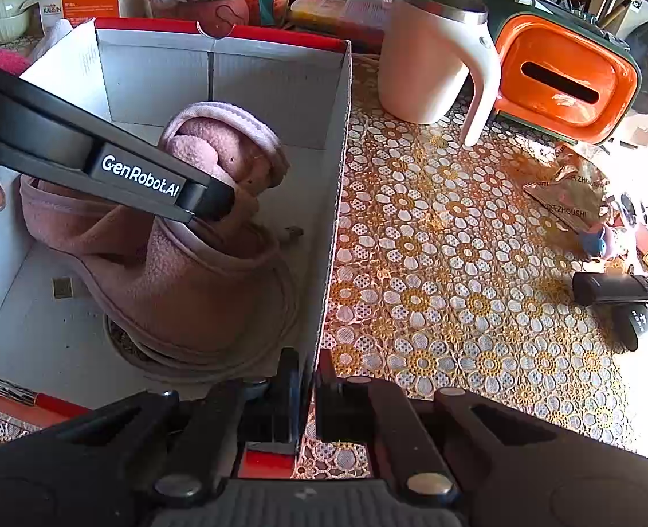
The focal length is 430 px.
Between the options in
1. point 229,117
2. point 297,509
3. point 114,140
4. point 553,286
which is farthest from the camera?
point 553,286

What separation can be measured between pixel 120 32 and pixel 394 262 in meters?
0.279

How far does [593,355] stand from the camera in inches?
11.31

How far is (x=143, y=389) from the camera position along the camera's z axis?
223 millimetres

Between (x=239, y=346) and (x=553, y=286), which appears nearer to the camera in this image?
(x=239, y=346)

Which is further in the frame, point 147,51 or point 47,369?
point 147,51

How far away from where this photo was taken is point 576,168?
37.4 centimetres

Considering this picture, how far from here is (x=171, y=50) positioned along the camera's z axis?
0.947 feet

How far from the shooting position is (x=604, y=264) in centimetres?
34.4

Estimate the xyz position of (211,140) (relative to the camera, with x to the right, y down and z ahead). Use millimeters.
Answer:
(-56, -61, 201)

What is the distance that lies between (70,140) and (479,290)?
0.285 meters

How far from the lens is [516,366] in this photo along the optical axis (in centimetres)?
27.4

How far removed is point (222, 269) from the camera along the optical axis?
0.659 ft

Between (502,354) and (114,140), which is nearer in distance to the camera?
(114,140)

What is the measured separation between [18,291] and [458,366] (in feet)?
0.998

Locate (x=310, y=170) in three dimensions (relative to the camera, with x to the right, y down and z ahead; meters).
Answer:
(-0.011, -0.076, 0.345)

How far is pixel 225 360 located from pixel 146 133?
0.224m

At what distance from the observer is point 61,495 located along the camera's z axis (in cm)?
4.8

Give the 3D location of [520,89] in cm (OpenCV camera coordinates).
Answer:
(21.8, -18.9, 41.0)

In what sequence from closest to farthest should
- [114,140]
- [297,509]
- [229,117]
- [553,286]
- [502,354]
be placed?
[297,509]
[114,140]
[229,117]
[502,354]
[553,286]

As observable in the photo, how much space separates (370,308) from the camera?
0.286 m

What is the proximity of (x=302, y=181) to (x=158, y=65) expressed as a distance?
15.3cm
